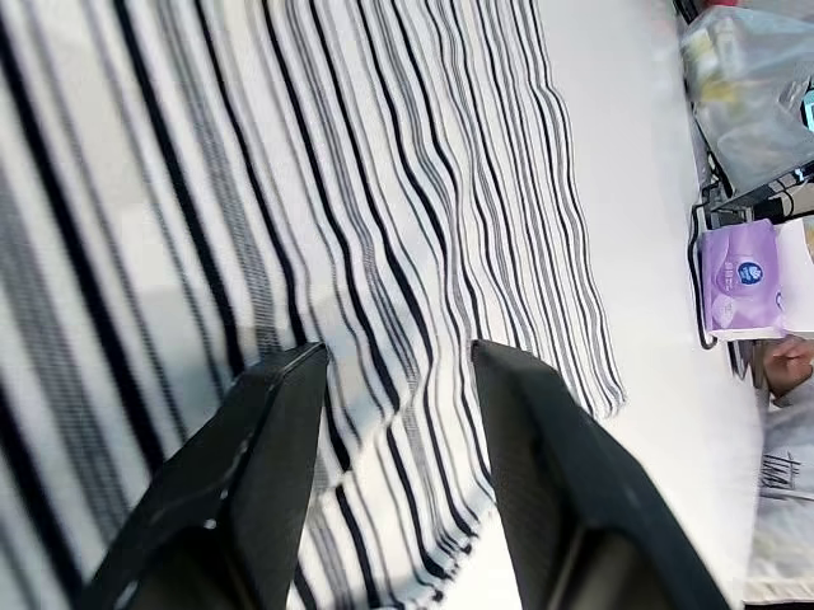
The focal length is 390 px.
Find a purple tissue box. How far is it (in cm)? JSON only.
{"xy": [739, 253], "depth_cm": 43.7}
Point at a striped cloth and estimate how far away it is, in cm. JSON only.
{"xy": [242, 181], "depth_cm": 10.0}
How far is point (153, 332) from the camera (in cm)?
8.2
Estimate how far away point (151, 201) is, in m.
0.08
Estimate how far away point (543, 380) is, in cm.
7.1
